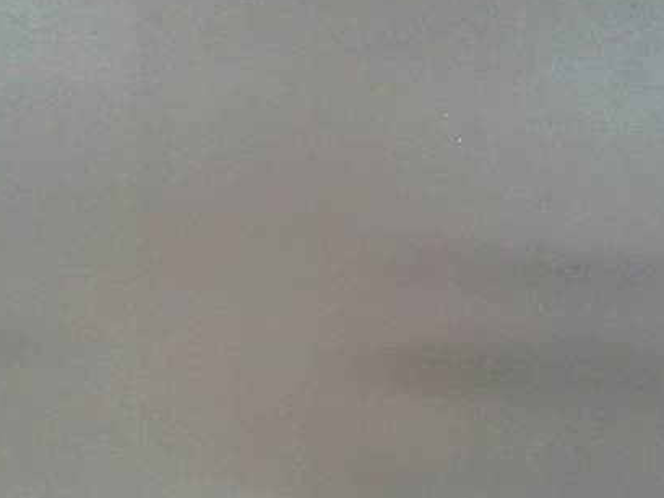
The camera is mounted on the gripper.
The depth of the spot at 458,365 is 562 mm.
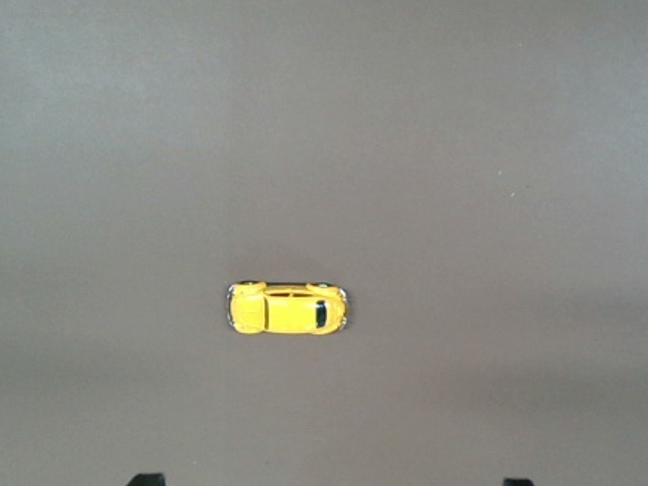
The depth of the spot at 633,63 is 488 mm.
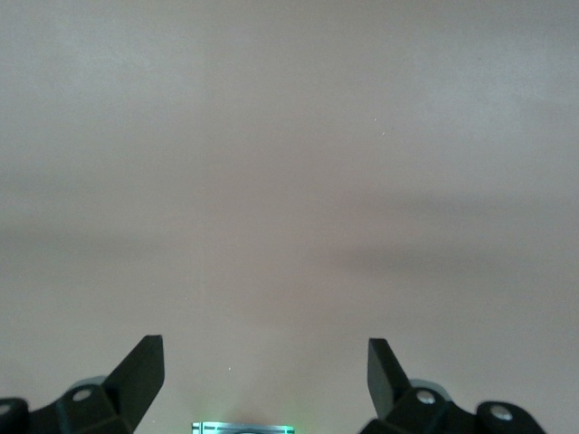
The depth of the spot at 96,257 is 553 mm.
